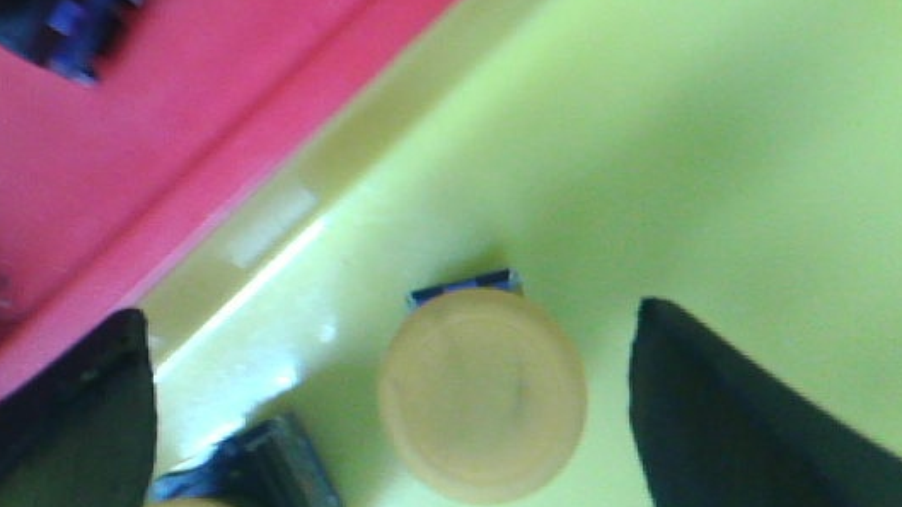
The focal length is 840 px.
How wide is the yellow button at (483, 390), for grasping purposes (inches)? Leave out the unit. 1.5
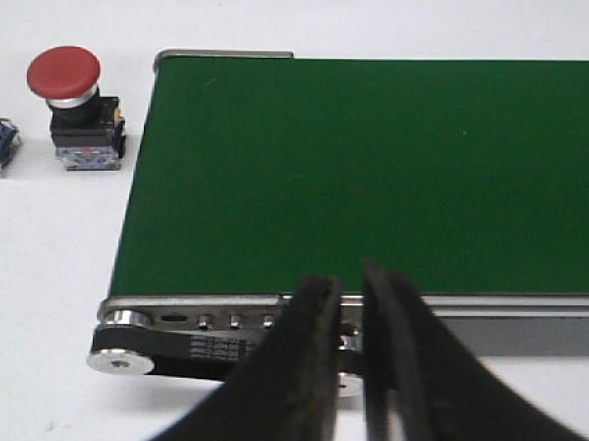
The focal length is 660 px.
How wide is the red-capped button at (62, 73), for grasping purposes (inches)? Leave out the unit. 1.5
